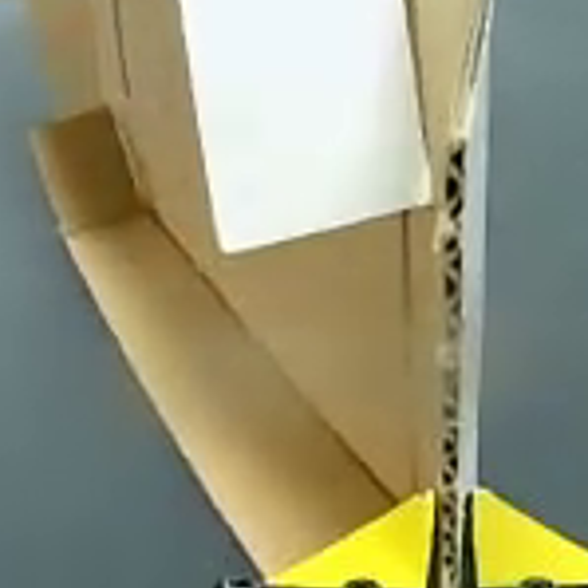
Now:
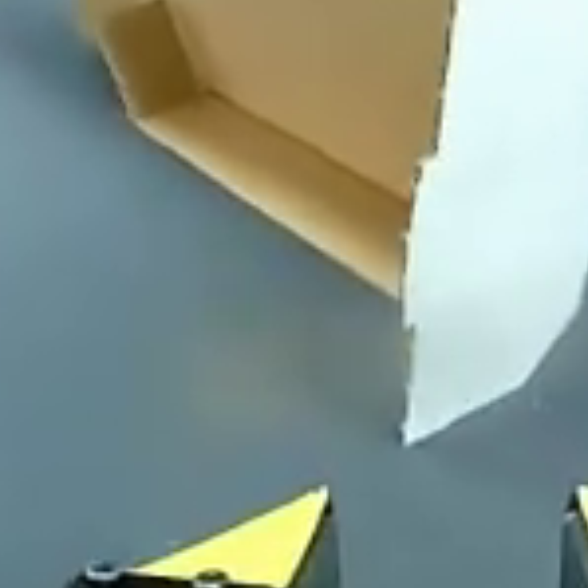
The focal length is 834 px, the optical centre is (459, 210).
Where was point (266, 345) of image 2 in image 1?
[40, 509]
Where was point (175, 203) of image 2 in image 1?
[55, 330]
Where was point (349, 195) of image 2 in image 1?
[224, 345]
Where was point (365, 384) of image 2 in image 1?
[106, 580]
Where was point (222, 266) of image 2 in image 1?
[54, 410]
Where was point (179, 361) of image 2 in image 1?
out of view
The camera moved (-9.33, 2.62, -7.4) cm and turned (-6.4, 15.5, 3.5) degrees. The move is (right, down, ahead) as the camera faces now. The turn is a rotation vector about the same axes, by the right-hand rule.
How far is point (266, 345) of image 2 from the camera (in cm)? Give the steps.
Same point in image 1: (40, 509)
Lens distortion: too large to triangulate
Depth by eye ~ 23.0 cm
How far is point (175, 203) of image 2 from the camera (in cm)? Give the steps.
Same point in image 1: (55, 330)
Lens distortion: too large to triangulate
Depth by eye ~ 28.3 cm
